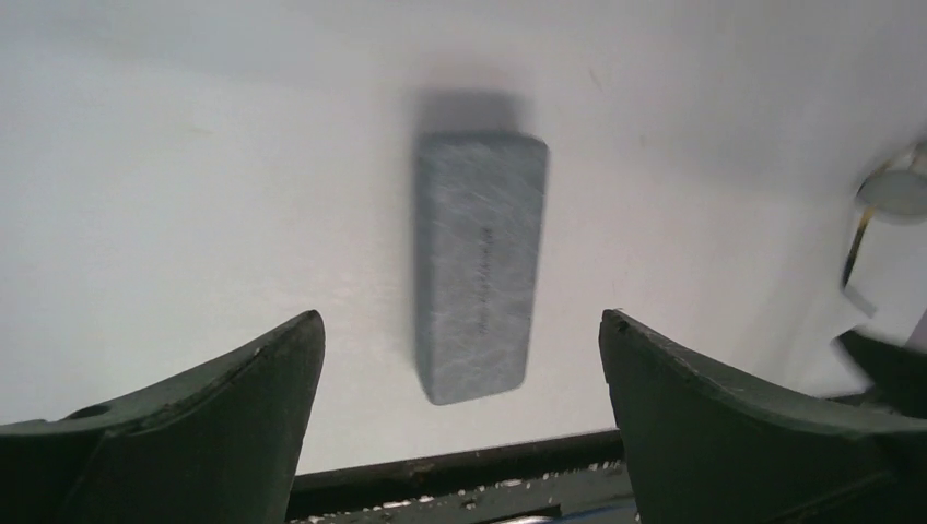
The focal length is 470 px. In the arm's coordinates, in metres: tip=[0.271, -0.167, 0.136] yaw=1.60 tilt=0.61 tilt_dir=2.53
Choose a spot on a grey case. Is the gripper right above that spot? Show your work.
Grey case: at (481, 169)
Going straight down, the gripper lands at: (372, 210)
Offset right in the image ≈ 0.050 m
Offset up in the image ≈ 0.026 m
Image right, in the arm's axes = (cos(yaw), sin(yaw)) = (cos(1.60), sin(1.60)) = (-0.029, 1.000)
Image up, in the arm's axes = (-sin(yaw), cos(yaw)) = (-1.000, -0.029)
Move = offset right × image right + offset up × image up = 0.050 × (-0.029, 1.000) + 0.026 × (-1.000, -0.029) = (-0.027, 0.049) m
New position = tip + move = (0.271, -0.167) + (-0.027, 0.049) = (0.244, -0.118) m
Distance to move = √((-0.027)² + 0.049²) = 0.056 m
Lined up (within 0.02 m)? 0.056 ≥ 0.02, so no
